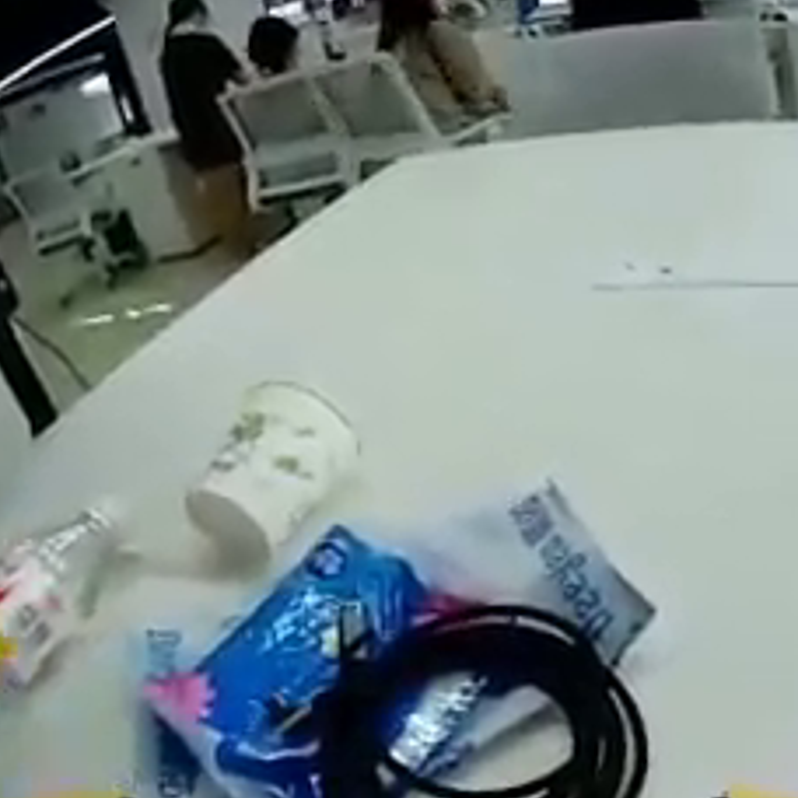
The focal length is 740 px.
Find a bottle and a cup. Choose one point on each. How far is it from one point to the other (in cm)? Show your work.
Bottle: at (36, 593), depth: about 34.3 cm
Cup: at (292, 446), depth: about 38.8 cm
Gap across the image: about 15.0 cm
Depth gap = 38.8 - 34.3 = 4.5 cm
Distance = sqrt(gap across the image^2 + depth gap^2) = sqrt(15.0^2 + 4.5^2) = 15.7 cm
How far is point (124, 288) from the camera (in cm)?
407.3
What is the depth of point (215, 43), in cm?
310.5
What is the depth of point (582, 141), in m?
1.00
